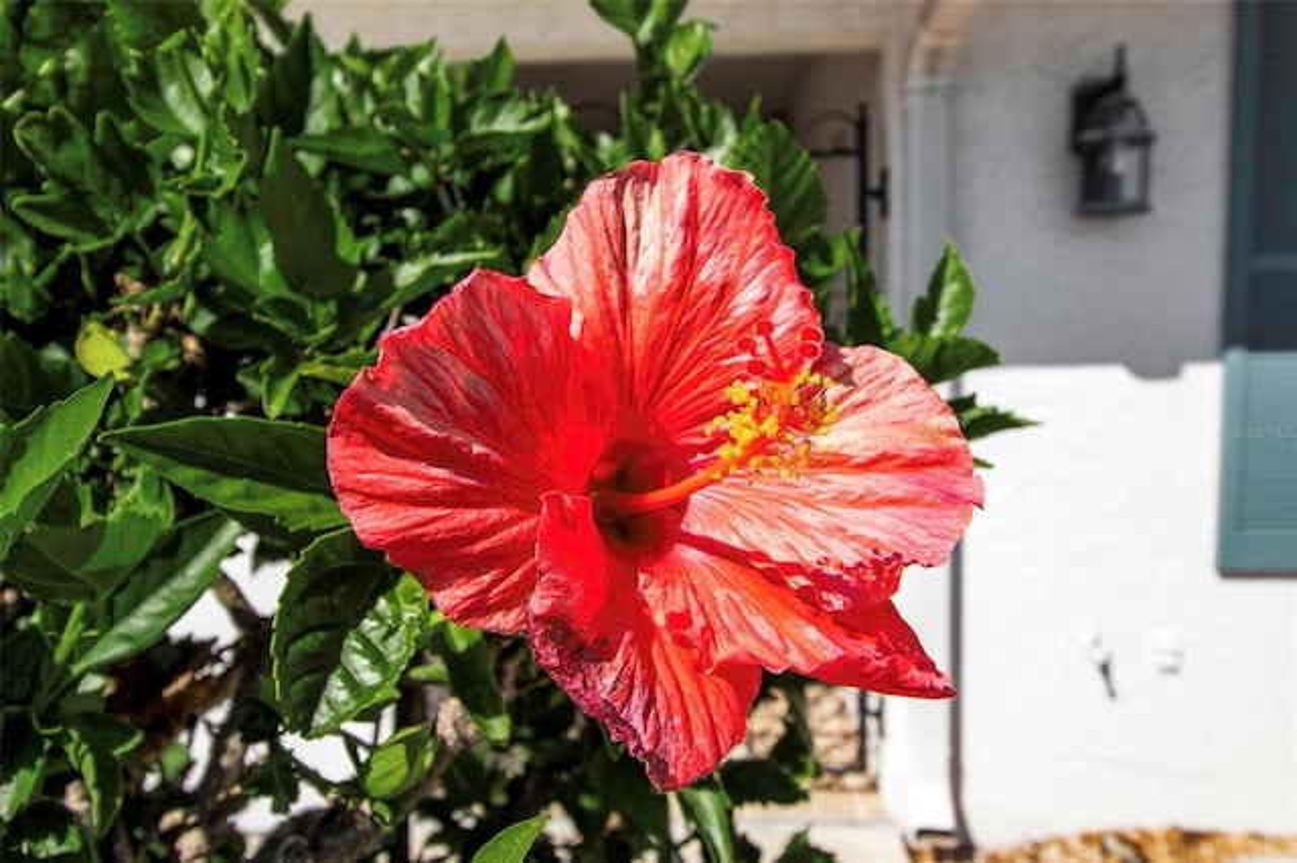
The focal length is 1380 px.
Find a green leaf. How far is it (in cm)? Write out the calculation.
Location: (242, 466)
Edge pixels: (104, 434), (331, 491)
Size in pixels = √((331 − 104)² + (491 − 434)²) = 234 px
Actual size ≈ 4.8 cm
Distance from the camera = focal length × actual size / size in pixels = 1380 × 4.8 / 234 = 28.3 cm
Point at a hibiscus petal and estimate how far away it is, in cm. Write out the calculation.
Location: (471, 442)
Edge pixels: (434, 600), (511, 280)
Size in pixels = √((511 − 434)² + (600 − 280)²) = 329 px
Actual size ≈ 6.2 cm
Distance from the camera = focal length × actual size / size in pixels = 1380 × 6.2 / 329 = 26.0 cm
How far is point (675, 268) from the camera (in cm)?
28.7
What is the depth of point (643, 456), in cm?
31.0
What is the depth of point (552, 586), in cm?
25.7
